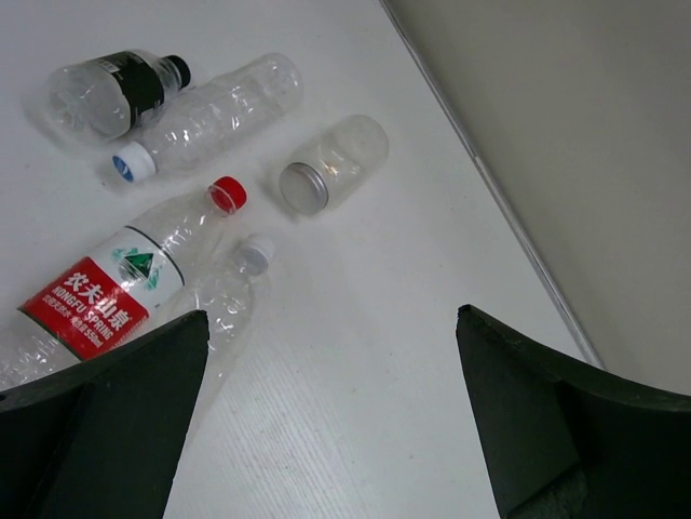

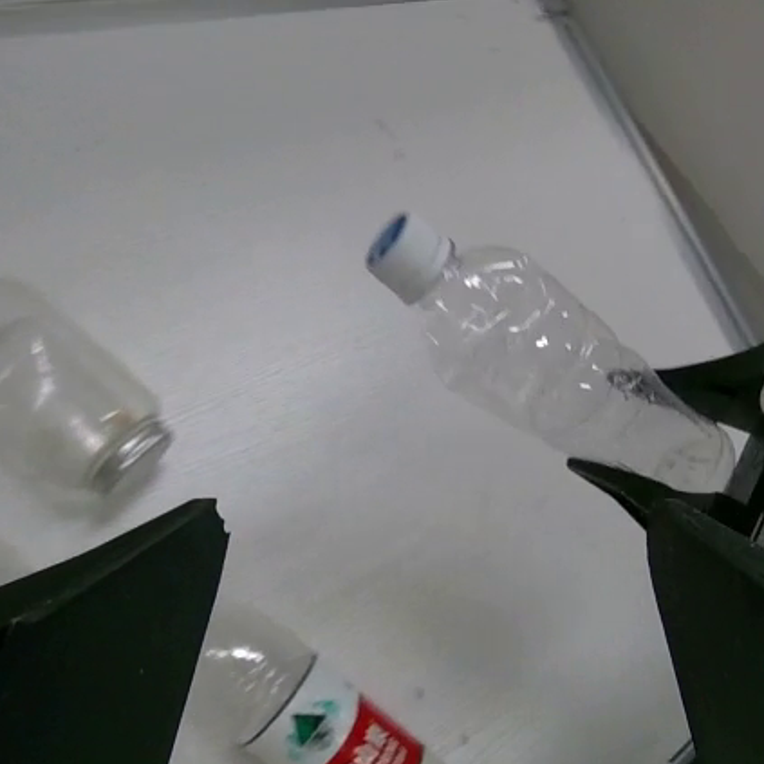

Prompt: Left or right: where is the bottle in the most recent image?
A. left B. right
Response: B.

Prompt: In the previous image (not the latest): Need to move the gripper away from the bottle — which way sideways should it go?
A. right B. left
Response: A.

